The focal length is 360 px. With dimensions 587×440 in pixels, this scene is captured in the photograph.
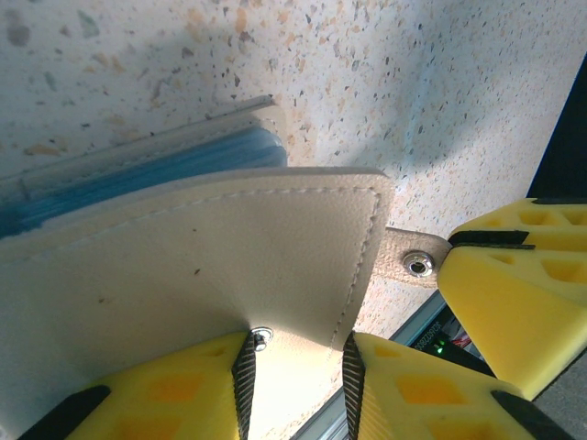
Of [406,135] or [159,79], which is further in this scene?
[406,135]

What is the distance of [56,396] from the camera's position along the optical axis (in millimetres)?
63

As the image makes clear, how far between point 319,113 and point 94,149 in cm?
6.3

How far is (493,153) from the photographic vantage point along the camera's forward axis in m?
0.259

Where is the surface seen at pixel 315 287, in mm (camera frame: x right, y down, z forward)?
(5, 15, 79)

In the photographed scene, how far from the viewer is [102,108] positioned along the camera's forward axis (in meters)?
0.063

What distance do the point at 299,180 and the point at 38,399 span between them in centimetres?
5.9

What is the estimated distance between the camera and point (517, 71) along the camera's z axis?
226 millimetres

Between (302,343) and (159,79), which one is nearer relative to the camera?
(159,79)

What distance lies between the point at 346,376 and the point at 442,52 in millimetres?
131

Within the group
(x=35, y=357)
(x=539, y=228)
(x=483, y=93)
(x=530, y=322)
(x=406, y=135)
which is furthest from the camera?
(x=483, y=93)

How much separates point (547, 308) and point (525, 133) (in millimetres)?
282

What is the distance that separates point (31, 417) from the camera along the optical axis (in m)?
0.062

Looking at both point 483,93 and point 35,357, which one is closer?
point 35,357

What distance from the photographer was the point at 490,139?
240 mm

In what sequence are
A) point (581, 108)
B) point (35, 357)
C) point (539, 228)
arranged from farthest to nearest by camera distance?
point (581, 108)
point (539, 228)
point (35, 357)

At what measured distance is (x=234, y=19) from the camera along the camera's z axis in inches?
2.93

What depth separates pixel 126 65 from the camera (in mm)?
63

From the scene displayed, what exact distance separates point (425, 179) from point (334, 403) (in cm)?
14.5

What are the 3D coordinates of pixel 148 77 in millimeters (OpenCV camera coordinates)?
(-27, -27, 67)

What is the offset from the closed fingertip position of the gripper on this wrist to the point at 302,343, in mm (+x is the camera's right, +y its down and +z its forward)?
(1, -2, 1)

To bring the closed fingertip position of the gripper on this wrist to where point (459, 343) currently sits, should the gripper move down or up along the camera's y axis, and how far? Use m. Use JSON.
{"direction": "down", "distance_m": 0.087}

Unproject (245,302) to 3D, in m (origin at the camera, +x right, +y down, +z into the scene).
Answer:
(-0.010, 0.018, 0.077)

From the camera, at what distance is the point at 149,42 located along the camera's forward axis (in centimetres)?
6.5

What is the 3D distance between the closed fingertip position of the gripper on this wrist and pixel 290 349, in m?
0.003

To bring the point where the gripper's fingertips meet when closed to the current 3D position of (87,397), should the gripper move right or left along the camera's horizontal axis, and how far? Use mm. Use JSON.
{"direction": "left", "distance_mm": 36}

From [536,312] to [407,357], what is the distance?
0.038m
